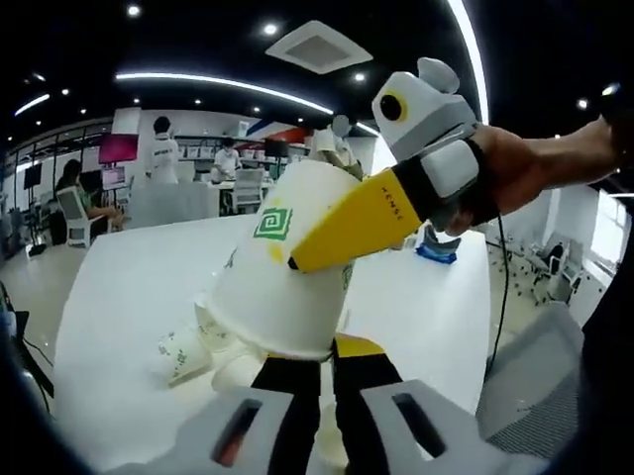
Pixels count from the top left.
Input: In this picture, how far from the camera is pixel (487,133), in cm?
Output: That's 10.1 centimetres.
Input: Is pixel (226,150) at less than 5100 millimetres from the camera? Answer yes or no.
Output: yes
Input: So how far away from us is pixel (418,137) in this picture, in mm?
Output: Somewhere near 133 millimetres.
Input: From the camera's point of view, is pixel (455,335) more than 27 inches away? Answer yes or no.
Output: no
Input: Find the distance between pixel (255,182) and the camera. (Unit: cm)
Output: The camera is 293.9 centimetres from pixel (255,182).
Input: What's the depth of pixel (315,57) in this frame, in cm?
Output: That's 181.3 centimetres.
